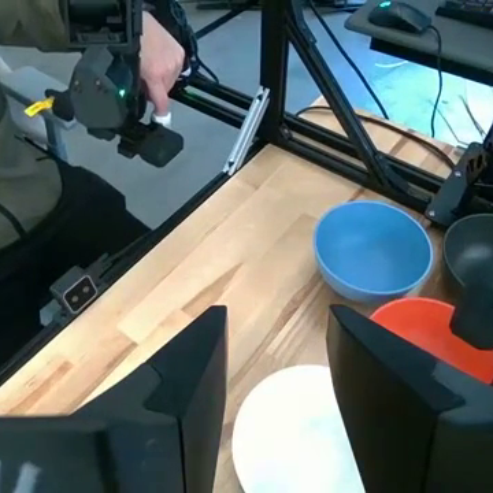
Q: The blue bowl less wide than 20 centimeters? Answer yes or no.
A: Yes
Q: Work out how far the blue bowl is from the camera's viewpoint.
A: Around 62.0 centimeters.
